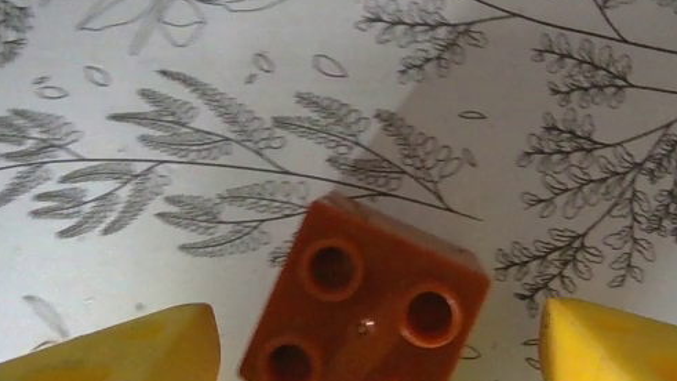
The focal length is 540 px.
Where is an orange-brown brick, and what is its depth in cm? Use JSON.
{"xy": [367, 354], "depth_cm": 8.3}
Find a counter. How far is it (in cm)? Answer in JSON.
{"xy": [549, 2], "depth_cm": 10.4}
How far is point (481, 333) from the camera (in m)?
0.102
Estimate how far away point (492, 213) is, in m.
0.103
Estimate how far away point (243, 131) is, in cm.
10.7
